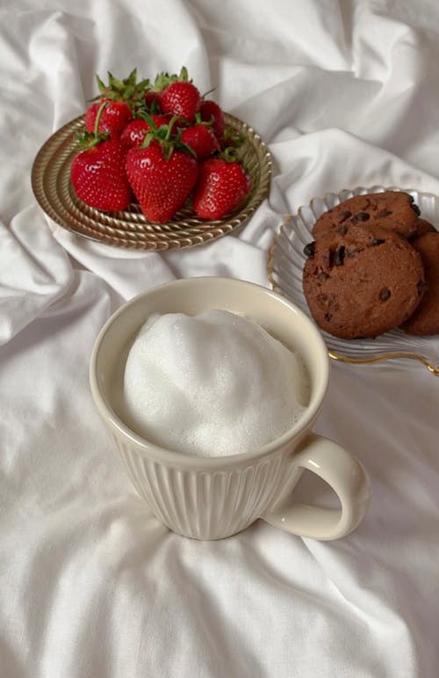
Verify: the plate of strawberries seen at (153, 167) has smaller depth from the camera than the mug rim seen at (185, 457).
No
camera to the chocolate chip cookie seen at (362, 280) longer than camera to the white ceramic mug?
Yes
The surface at (72, 421) — depth, in mm? Just the number.
544
